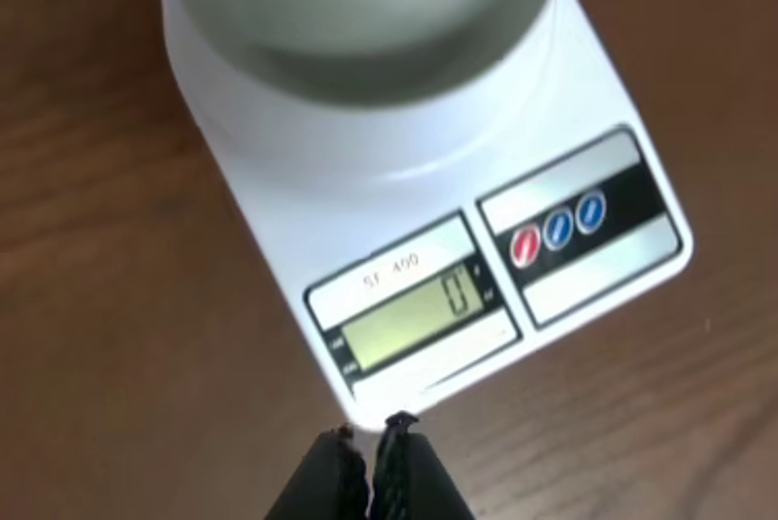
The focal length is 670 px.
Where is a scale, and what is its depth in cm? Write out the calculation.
Pixel: (392, 224)
Edges: (245, 216), (596, 38)
Size in the image = sqrt((596 - 245)^2 + (216 - 38)^2) = 394 px
Physical size: about 15.1 cm
Distance from the camera = focal length * physical size / size in the image = 670 * 15.1 / 394 = 25.7 cm
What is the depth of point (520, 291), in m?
0.258
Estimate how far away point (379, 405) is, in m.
0.253
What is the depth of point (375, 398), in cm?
25.3
